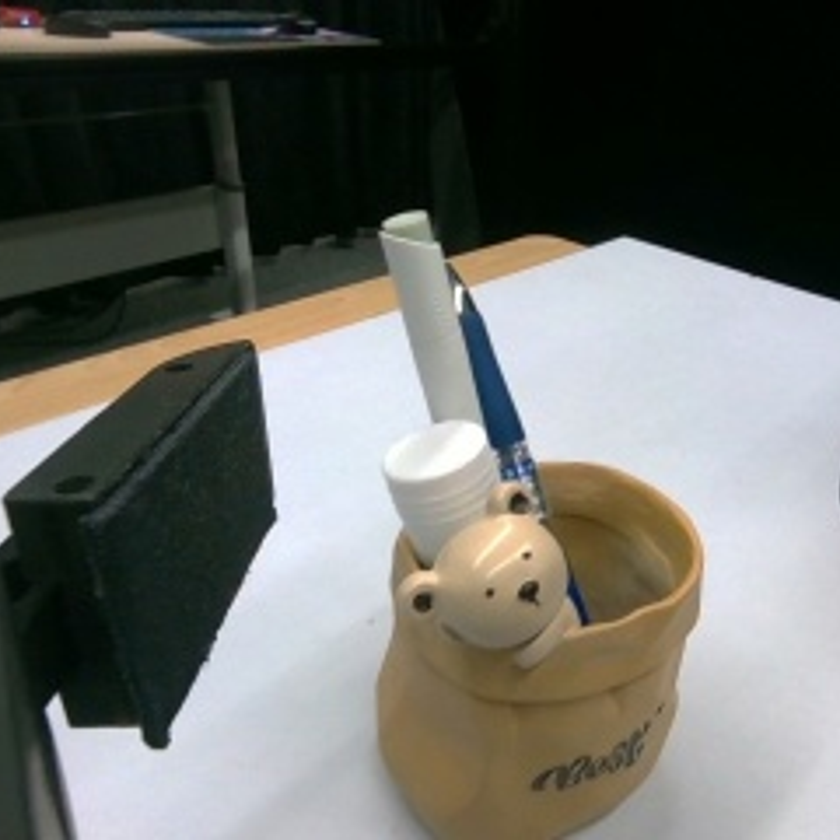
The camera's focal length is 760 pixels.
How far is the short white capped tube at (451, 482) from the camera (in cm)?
17.4
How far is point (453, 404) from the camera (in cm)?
18.9
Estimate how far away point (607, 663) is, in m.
0.172
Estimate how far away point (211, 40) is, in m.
1.244
